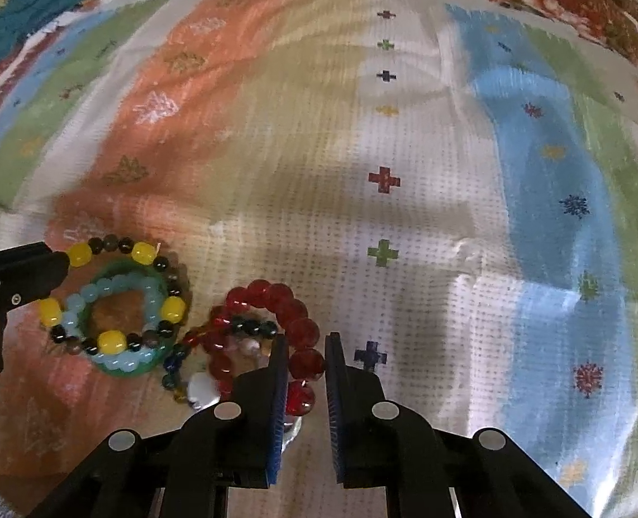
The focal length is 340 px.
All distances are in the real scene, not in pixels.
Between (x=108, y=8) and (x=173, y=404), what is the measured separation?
2.015 ft

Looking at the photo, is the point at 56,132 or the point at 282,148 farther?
the point at 56,132

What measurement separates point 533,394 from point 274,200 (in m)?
0.187

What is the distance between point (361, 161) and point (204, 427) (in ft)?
0.607

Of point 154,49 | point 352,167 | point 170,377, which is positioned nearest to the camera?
point 170,377

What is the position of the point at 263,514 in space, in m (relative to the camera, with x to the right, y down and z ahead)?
(-0.027, 0.128, 0.135)

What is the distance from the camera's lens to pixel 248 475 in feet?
0.206

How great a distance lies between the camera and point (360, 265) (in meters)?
0.184

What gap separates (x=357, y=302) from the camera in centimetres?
17.7

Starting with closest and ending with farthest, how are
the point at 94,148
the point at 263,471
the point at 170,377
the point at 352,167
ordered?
the point at 263,471 → the point at 170,377 → the point at 352,167 → the point at 94,148

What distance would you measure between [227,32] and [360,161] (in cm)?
22.6

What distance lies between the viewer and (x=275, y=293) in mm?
136

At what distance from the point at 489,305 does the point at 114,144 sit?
294 mm

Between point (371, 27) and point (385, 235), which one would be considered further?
point (371, 27)

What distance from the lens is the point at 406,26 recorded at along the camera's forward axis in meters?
0.291

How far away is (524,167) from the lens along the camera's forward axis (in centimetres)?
21.5

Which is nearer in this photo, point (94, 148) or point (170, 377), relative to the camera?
point (170, 377)

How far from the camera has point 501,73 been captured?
26.4 centimetres

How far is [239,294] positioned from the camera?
147 mm

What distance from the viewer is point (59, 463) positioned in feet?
0.451

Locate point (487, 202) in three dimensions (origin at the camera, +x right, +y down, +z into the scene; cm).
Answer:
(10.9, -3.7, 20.1)

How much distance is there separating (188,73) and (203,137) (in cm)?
9.5

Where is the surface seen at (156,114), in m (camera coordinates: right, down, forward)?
(-0.135, -0.121, 0.246)
